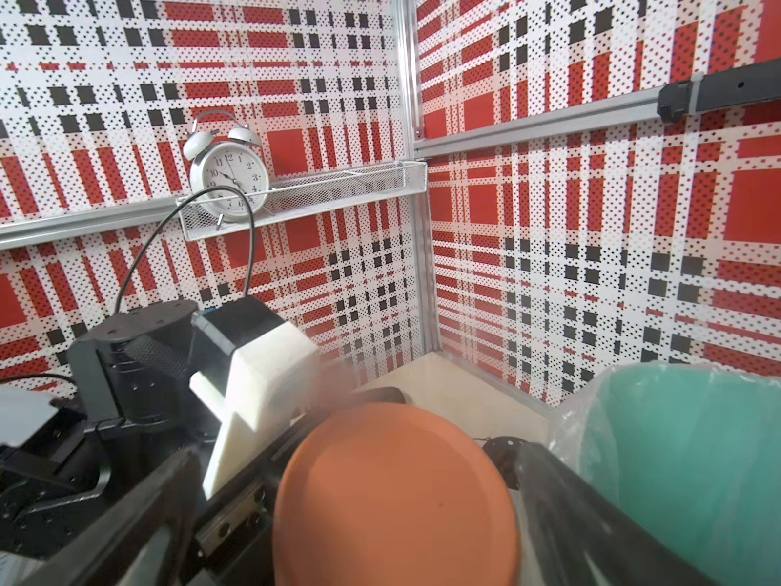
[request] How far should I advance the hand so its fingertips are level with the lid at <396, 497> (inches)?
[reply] around 0.5 in
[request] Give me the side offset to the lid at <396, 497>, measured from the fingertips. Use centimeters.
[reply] right by 1.4 cm
